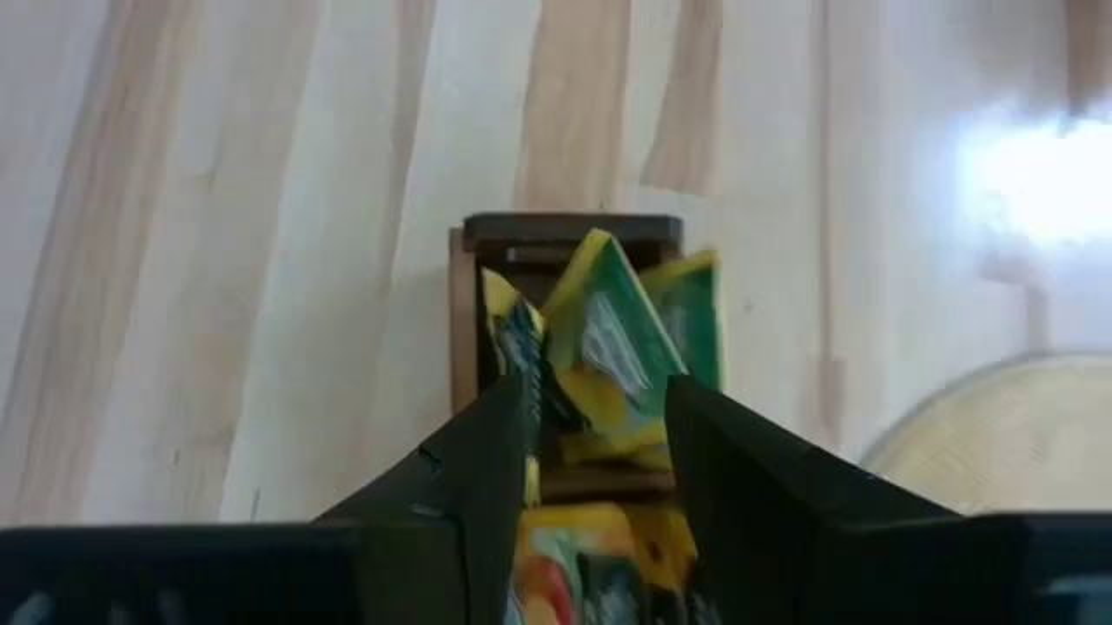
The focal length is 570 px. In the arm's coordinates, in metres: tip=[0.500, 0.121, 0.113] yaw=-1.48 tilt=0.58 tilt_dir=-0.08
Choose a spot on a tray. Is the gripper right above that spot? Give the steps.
Tray: at (569, 233)
Going straight down, the gripper lands at: (568, 413)
Gap right in the image ~ 0.001 m
Gap up in the image ~ 0.054 m
Image right, in the arm's axes = (cos(yaw), sin(yaw)) = (cos(-1.48), sin(-1.48)) = (0.091, -0.996)
Image up, in the arm's axes = (-sin(yaw), cos(yaw)) = (0.996, 0.091)
Move = gap right * image right + gap up * image up = 0.001 * (0.091, -0.996) + 0.054 * (0.996, 0.091) = (0.054, 0.004) m
Goal = tip + move = (0.500, 0.121) + (0.054, 0.004) = (0.554, 0.125) m
Length of the move = sqrt(0.054**2 + 0.004**2) = 0.054 m
Lined up (within 0.02 m)? 0.054 >= 0.02, so no
